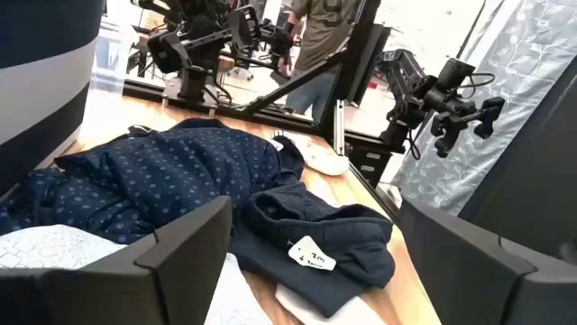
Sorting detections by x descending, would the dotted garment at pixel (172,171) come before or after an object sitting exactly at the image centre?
after
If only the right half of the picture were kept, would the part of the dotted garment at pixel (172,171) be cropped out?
yes
